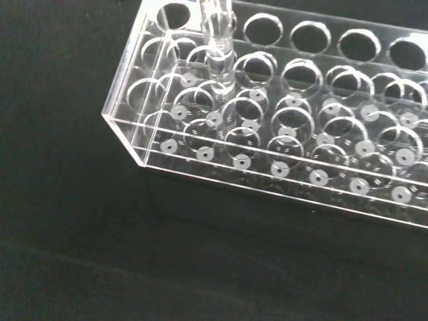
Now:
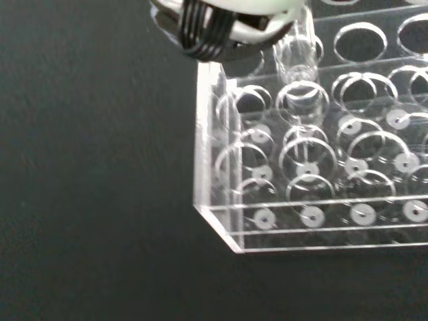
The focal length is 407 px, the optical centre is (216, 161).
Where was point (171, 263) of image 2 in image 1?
[85, 161]
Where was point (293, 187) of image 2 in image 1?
[197, 127]
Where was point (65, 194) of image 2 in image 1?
[10, 82]
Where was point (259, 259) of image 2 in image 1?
[155, 176]
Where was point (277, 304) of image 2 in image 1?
[158, 211]
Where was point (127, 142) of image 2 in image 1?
[75, 52]
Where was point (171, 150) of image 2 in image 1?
[111, 70]
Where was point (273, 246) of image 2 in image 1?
[168, 168]
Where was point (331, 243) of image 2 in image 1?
[212, 177]
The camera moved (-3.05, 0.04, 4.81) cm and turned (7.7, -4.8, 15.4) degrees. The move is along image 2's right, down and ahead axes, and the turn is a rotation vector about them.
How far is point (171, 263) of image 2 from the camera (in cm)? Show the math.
Match in image 1: (85, 161)
Lens distortion: small
Corrected for the turn = (85, 161) rotated by (-7.7, 4.8, -15.4) degrees = (132, 245)
Parallax in x = 132 - 171 = -39 px
Pixels from centre = 132 - 216 = -84 px
Depth = (focal length * move right - pixels from centre * move ahead) / parallax = (407 * (-3.05) - (-84) * 4.81) / (-39) = (-1241.35 - (-404.04)) / (-39) = -837.31 / (-39) = 21.5 cm
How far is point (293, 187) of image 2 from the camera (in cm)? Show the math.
Match in image 1: (197, 127)
Lens distortion: small
Corrected for the turn = (197, 127) rotated by (-7.7, 4.8, -15.4) degrees = (230, 183)
Parallax in x = 230 - 293 = -63 px
Pixels from centre = 230 - 216 = 14 px
Depth = (focal length * move right - pixels from centre * move ahead) / parallax = (407 * (-3.05) - 14 * 4.81) / (-63) = (-1241.35 - 67.34) / (-63) = -1308.69 / (-63) = 20.8 cm
